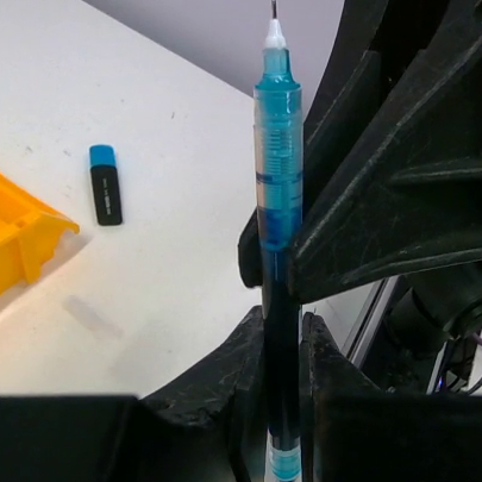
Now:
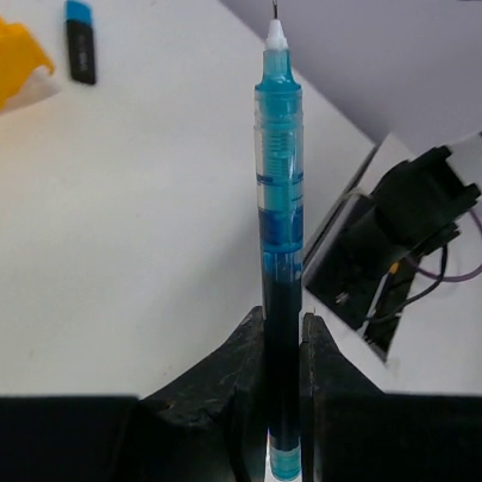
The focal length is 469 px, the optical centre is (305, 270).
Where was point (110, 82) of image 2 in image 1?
[135, 216]
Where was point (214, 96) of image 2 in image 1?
[239, 196]
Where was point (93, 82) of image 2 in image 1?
[120, 221]
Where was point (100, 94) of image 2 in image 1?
[128, 230]
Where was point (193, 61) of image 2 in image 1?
[215, 165]
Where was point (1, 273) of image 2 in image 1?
hidden
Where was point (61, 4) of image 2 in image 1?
[86, 152]
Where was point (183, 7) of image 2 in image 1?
[203, 110]
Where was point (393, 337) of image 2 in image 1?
hidden
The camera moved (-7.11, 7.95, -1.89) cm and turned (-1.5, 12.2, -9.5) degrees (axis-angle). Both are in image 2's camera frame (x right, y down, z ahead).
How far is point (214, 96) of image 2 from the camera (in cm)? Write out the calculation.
In image 1: (239, 196)
Lens distortion: small
With the camera's turn undone = (239, 196) rotated by (1.5, -12.2, 9.5) degrees = (148, 160)
Disparity in x = 148 − 214 = -66 px
Pixels from centre = 148 − 305 = -157 px
Depth = (focal length × move right − pixels from centre × move ahead) ÷ disparity = (469 × (-7.11) − (-157) × (-1.89)) ÷ (-66) = (-3334.59 − 296.73) ÷ (-66) = -3631.32 ÷ (-66) = 55.0 cm
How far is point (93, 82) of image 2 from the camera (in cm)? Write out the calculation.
In image 1: (120, 221)
Lens distortion: small
With the camera's turn undone = (120, 221) rotated by (1.5, -12.2, 9.5) degrees = (5, 160)
Disparity in x = 5 − 93 = -88 px
Pixels from centre = 5 − 305 = -300 px
Depth = (focal length × move right − pixels from centre × move ahead) ÷ disparity = (469 × (-7.11) − (-300) × (-1.89)) ÷ (-88) = (-3334.59 − 567) ÷ (-88) = -3901.59 ÷ (-88) = 44.3 cm
